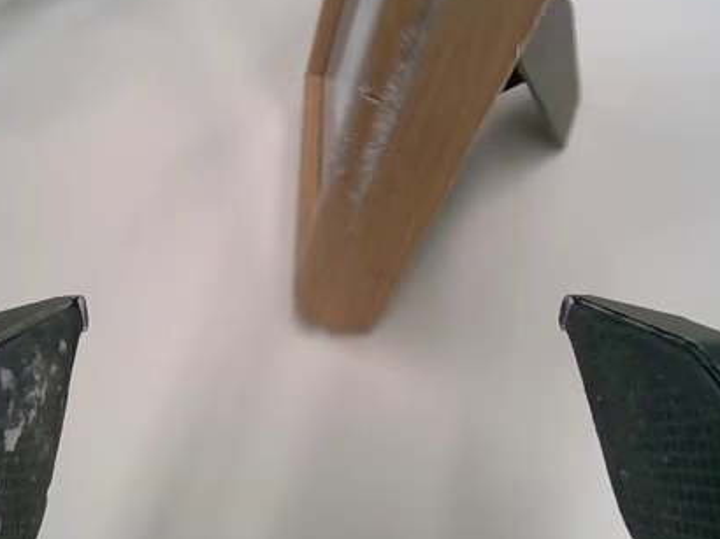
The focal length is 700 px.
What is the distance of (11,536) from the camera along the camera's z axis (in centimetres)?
7.0

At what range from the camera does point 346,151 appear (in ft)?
0.538

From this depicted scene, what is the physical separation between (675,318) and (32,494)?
0.263 ft

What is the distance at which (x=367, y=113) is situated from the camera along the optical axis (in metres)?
0.154

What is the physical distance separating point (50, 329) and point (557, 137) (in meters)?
0.188

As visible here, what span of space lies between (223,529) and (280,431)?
2.9cm

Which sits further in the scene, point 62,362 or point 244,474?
point 244,474

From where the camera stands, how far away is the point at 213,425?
0.601 feet

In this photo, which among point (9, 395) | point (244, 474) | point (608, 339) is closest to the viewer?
point (9, 395)

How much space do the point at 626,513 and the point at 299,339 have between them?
11.8 centimetres

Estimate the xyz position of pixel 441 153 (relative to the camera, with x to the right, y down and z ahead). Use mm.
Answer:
(18, -25, 155)

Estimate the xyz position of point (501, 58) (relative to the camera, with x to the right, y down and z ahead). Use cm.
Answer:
(2.7, -4.1, 13.8)

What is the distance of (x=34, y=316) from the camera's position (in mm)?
84

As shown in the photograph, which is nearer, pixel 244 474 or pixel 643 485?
pixel 643 485

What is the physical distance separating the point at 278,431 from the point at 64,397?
0.311 ft

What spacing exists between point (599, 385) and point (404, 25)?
3.06 inches

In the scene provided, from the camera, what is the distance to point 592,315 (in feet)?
0.333

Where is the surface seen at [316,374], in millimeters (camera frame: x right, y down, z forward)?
(-12, 29, 191)

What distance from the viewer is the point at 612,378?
95 millimetres

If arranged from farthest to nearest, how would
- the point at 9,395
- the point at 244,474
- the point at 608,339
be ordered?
1. the point at 244,474
2. the point at 608,339
3. the point at 9,395

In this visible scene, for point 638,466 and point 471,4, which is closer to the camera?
point 638,466

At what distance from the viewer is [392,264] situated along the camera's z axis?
0.571 feet

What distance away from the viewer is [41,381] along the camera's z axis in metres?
0.080
